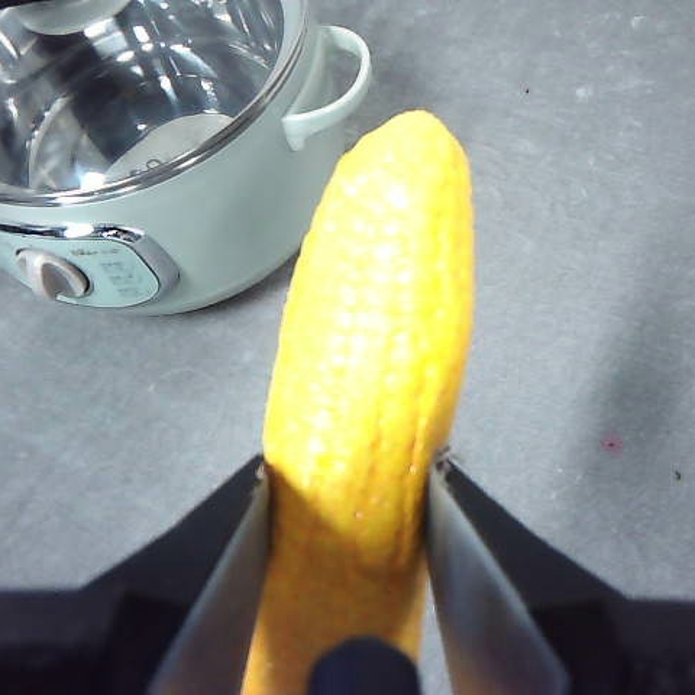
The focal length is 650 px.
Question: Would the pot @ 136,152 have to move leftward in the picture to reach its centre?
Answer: no

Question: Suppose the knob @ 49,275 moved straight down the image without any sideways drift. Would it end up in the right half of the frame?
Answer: no

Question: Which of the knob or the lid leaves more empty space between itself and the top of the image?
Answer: the knob

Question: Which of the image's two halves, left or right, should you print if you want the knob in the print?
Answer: left

